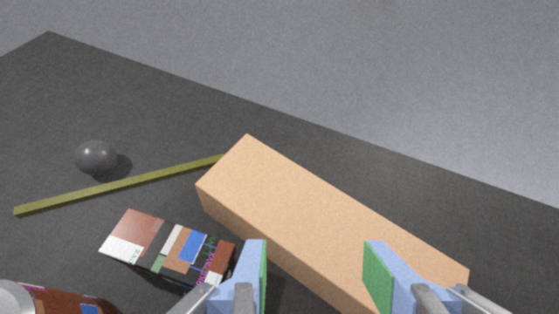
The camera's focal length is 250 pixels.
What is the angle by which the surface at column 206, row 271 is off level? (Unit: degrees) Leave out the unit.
0
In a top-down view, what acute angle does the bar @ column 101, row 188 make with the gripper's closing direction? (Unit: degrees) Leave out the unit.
22
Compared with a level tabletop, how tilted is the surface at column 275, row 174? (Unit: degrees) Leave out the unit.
0
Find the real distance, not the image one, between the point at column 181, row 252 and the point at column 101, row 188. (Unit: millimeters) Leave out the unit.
155
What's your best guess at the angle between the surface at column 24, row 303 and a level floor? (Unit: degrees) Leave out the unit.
45
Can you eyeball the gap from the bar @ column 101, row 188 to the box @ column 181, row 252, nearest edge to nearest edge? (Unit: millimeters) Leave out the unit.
59
